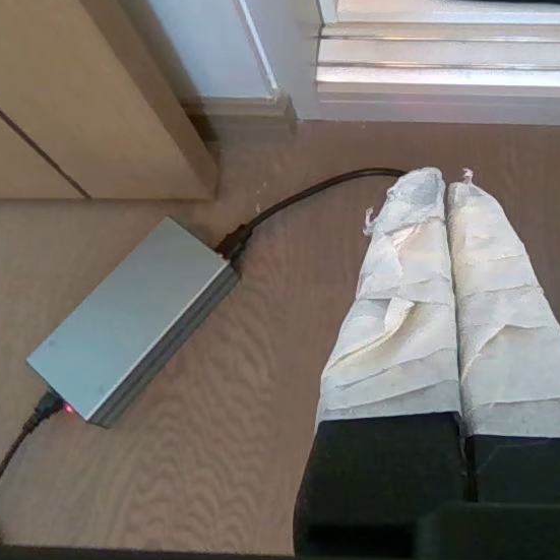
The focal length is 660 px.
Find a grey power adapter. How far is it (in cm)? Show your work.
Pixel: (133, 321)
Edge pixels: (62, 397), (208, 248)
Size in the image = sqrt((208 - 62)**2 + (397 - 248)**2) = 209 px
Real size ~ 21.6 cm
Depth = focal length * real size / size in the image = 660 * 21.6 / 209 = 68.2 cm
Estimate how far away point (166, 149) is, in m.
0.701
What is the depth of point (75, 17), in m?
0.513
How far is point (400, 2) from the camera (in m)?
0.851
